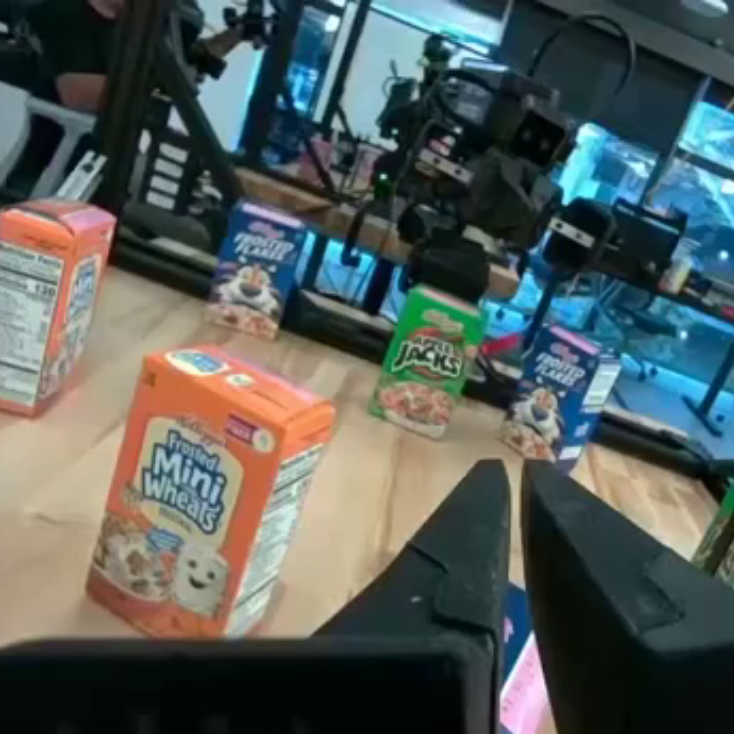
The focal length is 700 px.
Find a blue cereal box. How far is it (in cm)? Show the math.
Position in the image: (573, 371)
Opposite edges: (520, 381), (598, 416)
Span in the image = √((598 - 520)² + (416 - 381)²) = 85 px
Physical span ≈ 7.9 cm
Distance from the camera = focal length · physical span / span in the image = 700 · 7.9 / 85 = 65.1 cm
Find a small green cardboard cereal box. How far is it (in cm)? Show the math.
Position in the image: (439, 330)
Opposite edges: (402, 427), (453, 296)
Span in the image = √((453 - 402)² + (427 - 296)²) = 141 px
Physical span ≈ 12.6 cm
Distance from the camera = focal length · physical span / span in the image = 700 · 12.6 / 141 = 62.6 cm
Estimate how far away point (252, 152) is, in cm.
204.1
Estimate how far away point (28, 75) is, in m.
0.766
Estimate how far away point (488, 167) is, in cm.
56.0
